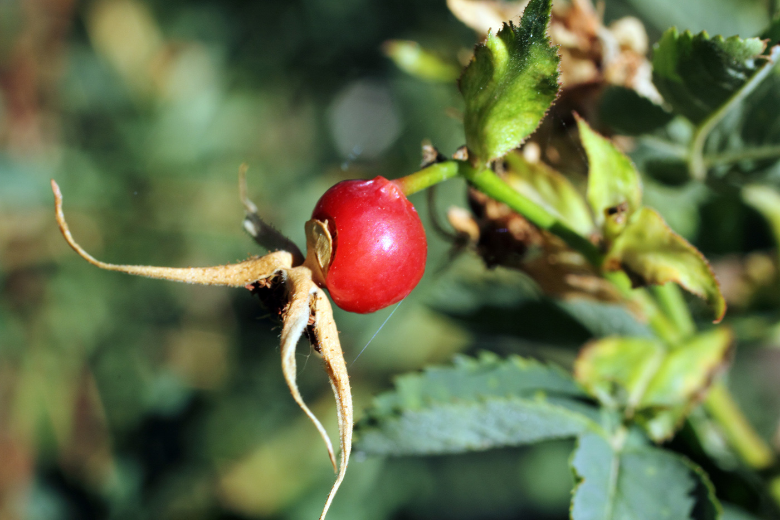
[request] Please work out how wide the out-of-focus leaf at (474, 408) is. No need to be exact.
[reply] 0.01 meters
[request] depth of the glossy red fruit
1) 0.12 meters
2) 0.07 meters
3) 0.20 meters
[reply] 2) 0.07 meters
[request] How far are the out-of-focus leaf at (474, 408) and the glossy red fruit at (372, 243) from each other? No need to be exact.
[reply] 0.03 meters
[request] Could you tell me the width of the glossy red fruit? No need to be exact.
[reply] 0.01 meters
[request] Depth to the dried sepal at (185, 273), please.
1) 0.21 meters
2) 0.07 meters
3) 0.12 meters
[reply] 2) 0.07 meters
